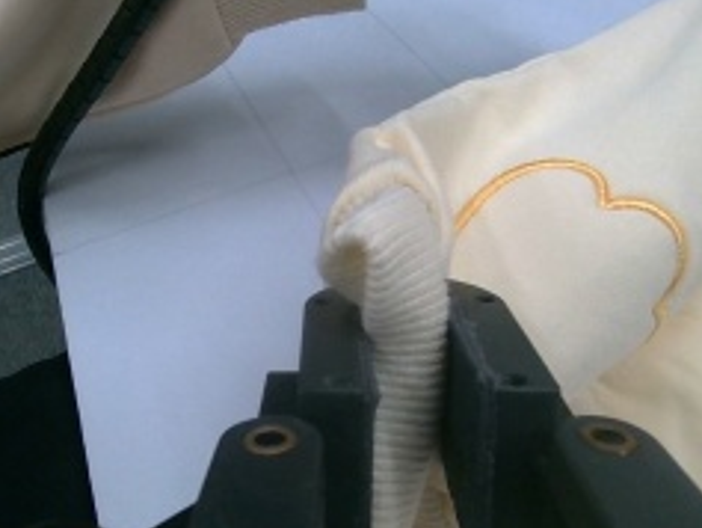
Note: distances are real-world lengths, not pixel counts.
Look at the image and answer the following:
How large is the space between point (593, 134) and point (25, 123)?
0.232 metres

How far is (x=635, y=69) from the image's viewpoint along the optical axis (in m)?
0.176

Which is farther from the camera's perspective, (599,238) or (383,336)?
(599,238)

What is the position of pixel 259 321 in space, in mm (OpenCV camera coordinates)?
(-34, 21, 234)

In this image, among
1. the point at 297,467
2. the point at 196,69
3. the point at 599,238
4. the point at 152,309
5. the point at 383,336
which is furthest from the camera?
the point at 196,69

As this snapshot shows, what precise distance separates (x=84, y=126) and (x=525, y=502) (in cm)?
31.4

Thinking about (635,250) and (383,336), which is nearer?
(383,336)

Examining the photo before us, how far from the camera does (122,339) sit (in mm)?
234

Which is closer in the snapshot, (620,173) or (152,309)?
(620,173)

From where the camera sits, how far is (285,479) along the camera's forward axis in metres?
0.063

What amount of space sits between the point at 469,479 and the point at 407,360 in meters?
0.019

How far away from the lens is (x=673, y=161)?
168 mm

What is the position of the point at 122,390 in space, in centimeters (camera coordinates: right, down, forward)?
(-7.9, 4.4, 21.9)

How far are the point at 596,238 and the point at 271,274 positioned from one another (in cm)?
12.8

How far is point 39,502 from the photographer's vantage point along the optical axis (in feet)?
0.950

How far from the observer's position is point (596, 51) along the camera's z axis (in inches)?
6.96

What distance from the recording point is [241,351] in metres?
0.226

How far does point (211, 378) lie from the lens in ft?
0.718

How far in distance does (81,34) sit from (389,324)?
0.223 m

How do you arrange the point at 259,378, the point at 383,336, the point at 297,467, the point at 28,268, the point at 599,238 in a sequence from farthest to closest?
the point at 28,268 → the point at 259,378 → the point at 599,238 → the point at 383,336 → the point at 297,467

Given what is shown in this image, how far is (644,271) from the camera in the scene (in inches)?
6.45

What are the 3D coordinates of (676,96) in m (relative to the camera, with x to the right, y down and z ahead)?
(0.086, -0.044, 0.173)

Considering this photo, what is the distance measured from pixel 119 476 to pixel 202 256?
9.5 cm
